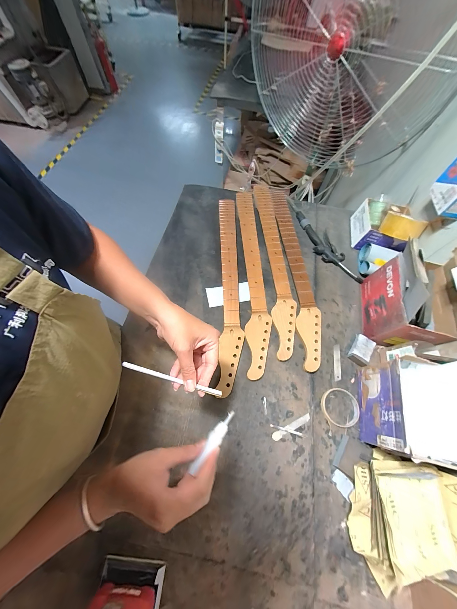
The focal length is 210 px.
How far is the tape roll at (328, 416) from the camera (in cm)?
51.3
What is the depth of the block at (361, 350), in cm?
56.7
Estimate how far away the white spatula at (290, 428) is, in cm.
49.5
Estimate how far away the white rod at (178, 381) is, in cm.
32.1
